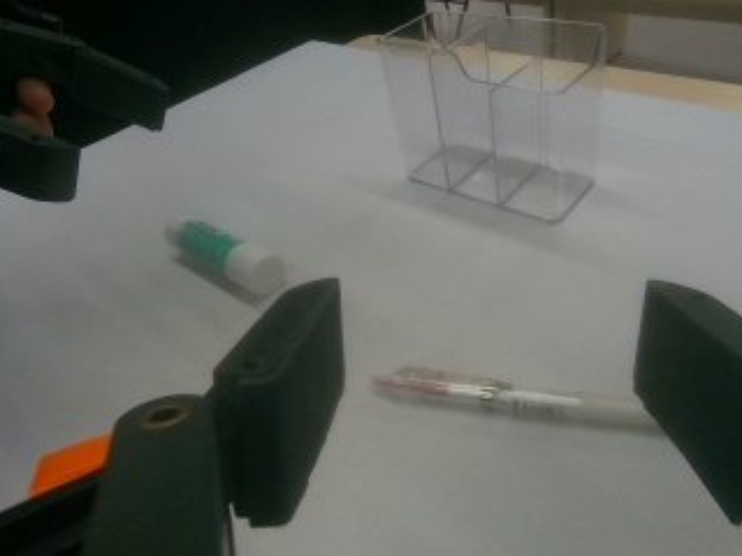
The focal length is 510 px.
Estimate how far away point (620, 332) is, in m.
0.251
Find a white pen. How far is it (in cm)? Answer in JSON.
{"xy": [453, 388], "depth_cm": 23.5}
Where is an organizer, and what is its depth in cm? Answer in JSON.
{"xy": [502, 56], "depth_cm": 32.9}
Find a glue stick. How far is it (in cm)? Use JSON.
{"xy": [237, 260], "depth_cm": 29.5}
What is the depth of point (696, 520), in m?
0.183
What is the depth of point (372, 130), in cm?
44.5
